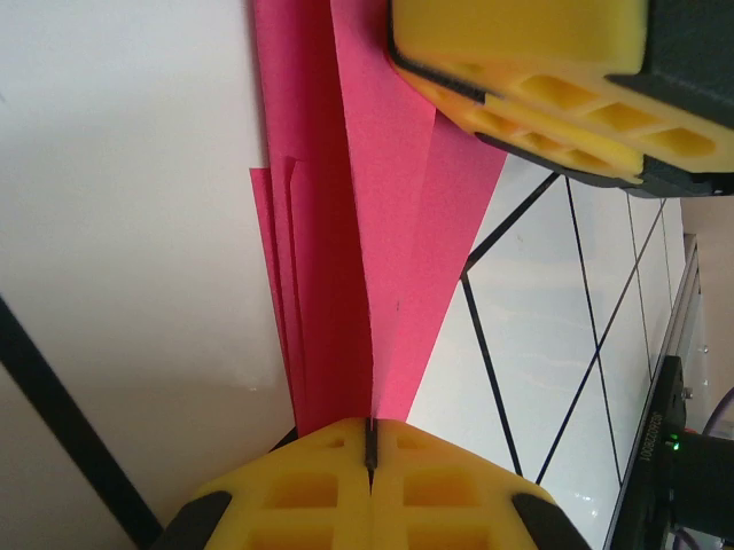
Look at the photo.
Of the point at (543, 254) and the point at (725, 234), the camera is closer to the point at (543, 254).
Of the point at (190, 362) and the point at (451, 147), the camera is closer to the point at (190, 362).
Of the point at (685, 378) and the point at (61, 423), the camera is closer to the point at (61, 423).
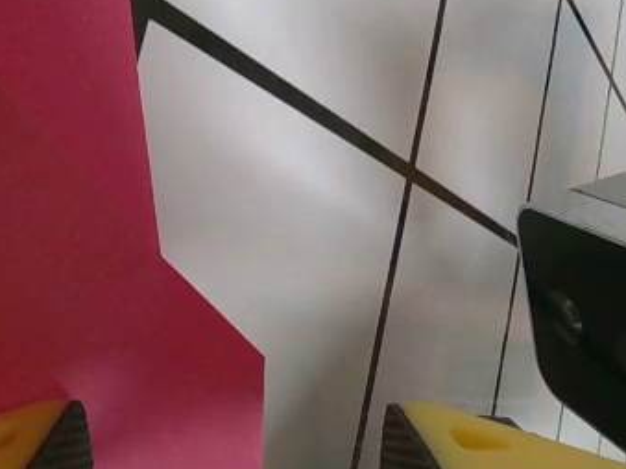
Of the point at (462, 312) and the point at (390, 41), the camera is closer to the point at (390, 41).
Of the point at (338, 346) and the point at (220, 455), the camera is closer to the point at (220, 455).
Of the point at (313, 298) and the point at (78, 281), the camera is closer to the point at (78, 281).
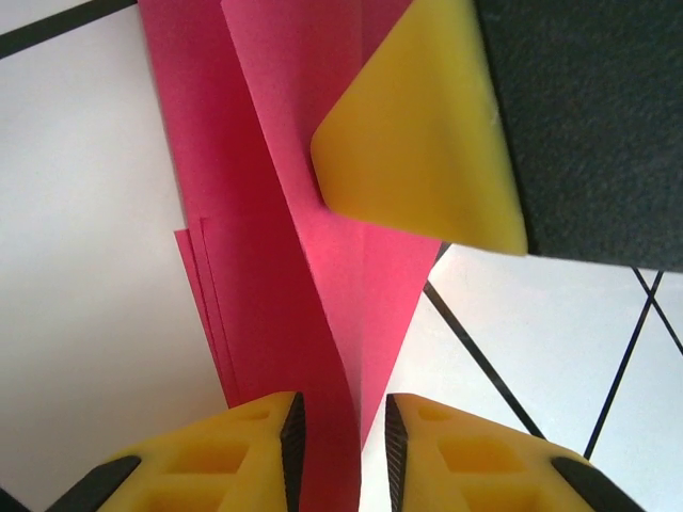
Of the point at (647, 465) and the point at (168, 249), the camera is closer to the point at (168, 249).
Of the point at (40, 283) and the point at (594, 416), the camera is closer to the point at (40, 283).
